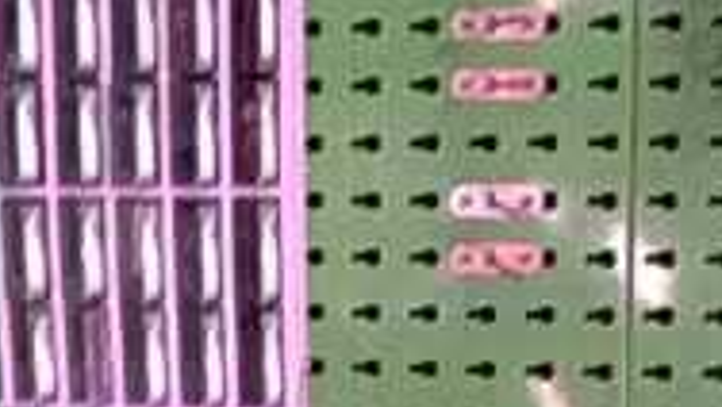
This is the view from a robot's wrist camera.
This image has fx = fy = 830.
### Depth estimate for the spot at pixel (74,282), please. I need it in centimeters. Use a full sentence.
The spot at pixel (74,282) appears at a camera distance of 58.2 centimeters.

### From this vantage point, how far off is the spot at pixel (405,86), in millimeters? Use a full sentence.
The camera sees the spot at pixel (405,86) at a depth of 715 millimeters.

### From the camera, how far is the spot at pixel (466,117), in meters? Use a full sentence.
Measured from the camera, the spot at pixel (466,117) is 0.720 meters away.

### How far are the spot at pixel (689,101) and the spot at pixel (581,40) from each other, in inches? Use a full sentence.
The actual distance between the spot at pixel (689,101) and the spot at pixel (581,40) is close to 4.0 inches.

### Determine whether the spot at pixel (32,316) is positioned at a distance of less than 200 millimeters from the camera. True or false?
false

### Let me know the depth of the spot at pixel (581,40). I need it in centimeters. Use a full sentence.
From the viewpoint of this photo, the spot at pixel (581,40) is 71.0 centimeters away.

